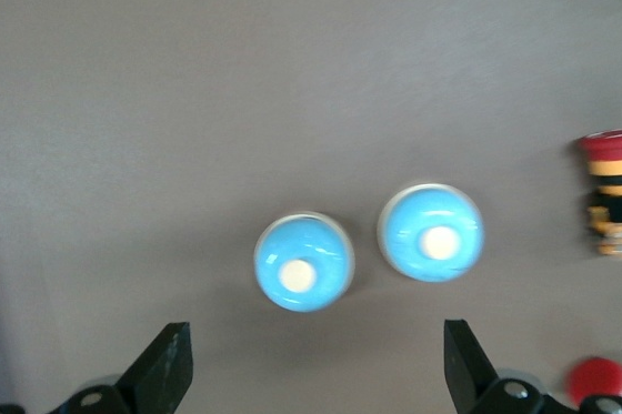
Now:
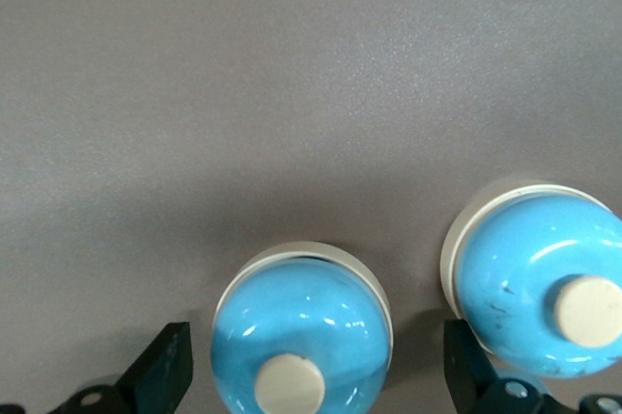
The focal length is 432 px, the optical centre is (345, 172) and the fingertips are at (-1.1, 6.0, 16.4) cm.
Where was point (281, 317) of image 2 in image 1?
[293, 245]
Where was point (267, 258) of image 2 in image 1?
[286, 217]
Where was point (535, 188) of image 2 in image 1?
[426, 185]
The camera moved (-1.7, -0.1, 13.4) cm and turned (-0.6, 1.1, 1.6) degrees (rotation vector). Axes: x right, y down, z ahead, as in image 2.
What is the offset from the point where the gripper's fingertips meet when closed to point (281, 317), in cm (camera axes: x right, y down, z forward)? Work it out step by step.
Match in image 1: (293, 245)
Lens distortion: small
Corrected for the turn = (293, 245) rotated by (0.6, -1.1, -1.6) degrees = (287, 242)
Disparity in y = 242 - 317 = -75 px
Pixels from centre = 242 - 172 = 70 px
Depth = (focal length * move down - pixels from centre * move ahead) / disparity = (432 * (-0.1) - 70 * 13.4) / (-75) = (-43.2 - 938) / (-75) = -981.2 / (-75) = 13.1 cm
Right of the camera = (x - centre x) * depth / focal length = (281 - 345) * 13.1 / 432 = -1.9 cm
Down from the camera = (y - centre y) * depth / focal length = (317 - 172) * 13.1 / 432 = 4.4 cm
From the fingertips = (right, down, depth) - fingertips = (-1.9, 4.4, 13.1) - (-1.1, 6.0, 16.4) = (-0.8, -1.6, -3.3) cm
Would closing now pinch that exact spot? no
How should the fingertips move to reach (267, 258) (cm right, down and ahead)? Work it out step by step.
Match in image 1: (286, 217)
Lens distortion: small
Corrected for the turn = (286, 217) rotated by (0.6, -1.1, -1.6) degrees = (279, 214)
Disparity in y = 214 - 258 = -44 px
Pixels from centre = 214 - 172 = 42 px
Depth = (focal length * move down - pixels from centre * move ahead) / disparity = (432 * (-0.1) - 42 * 13.4) / (-44) = (-43.2 - 562.8) / (-44) = -606 / (-44) = 13.8 cm
Right of the camera = (x - centre x) * depth / focal length = (267 - 345) * 13.8 / 432 = -2.5 cm
Down from the camera = (y - centre y) * depth / focal length = (258 - 172) * 13.8 / 432 = 2.7 cm
From the fingertips = (right, down, depth) - fingertips = (-2.5, 2.7, 13.8) - (-1.1, 6.0, 16.4) = (-1.4, -3.3, -2.6) cm
Would closing now pinch that exact spot? no
